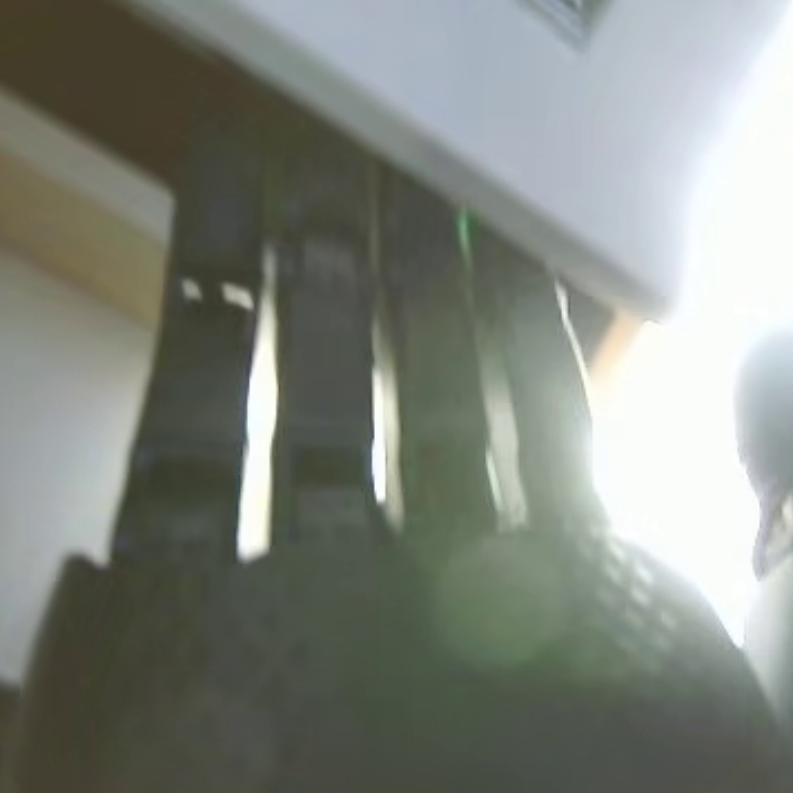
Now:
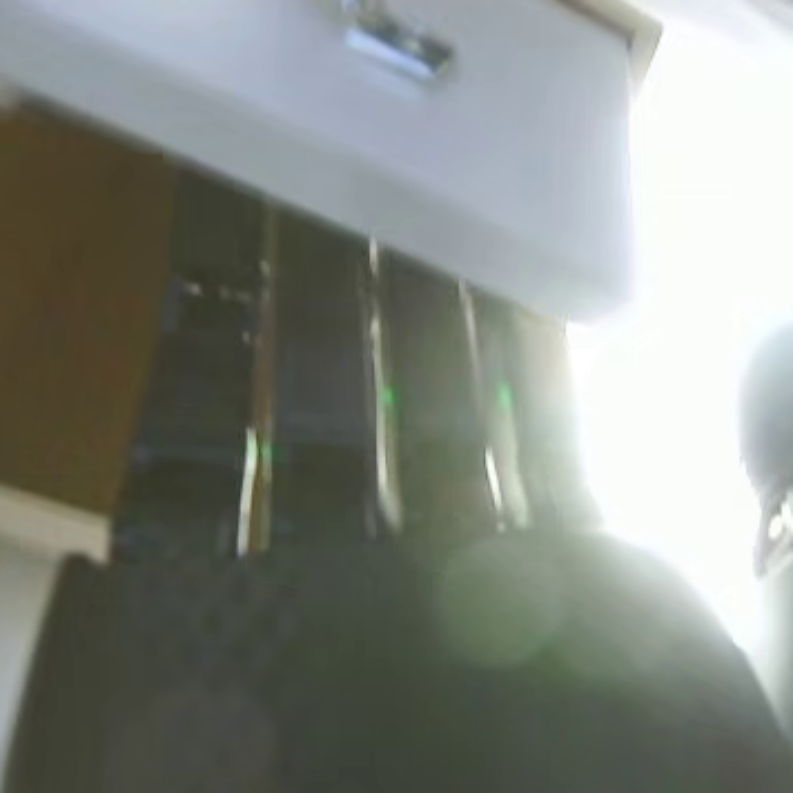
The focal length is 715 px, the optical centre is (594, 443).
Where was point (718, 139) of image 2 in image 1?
out of view
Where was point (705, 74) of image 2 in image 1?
out of view
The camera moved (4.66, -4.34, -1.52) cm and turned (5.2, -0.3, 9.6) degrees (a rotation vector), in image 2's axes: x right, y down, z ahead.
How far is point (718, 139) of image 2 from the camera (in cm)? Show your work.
Match in image 1: out of view, so can't triangulate
Depth: about 52.7 cm
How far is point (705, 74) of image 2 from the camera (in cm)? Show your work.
Match in image 1: out of view, so can't triangulate
Depth: about 53.4 cm
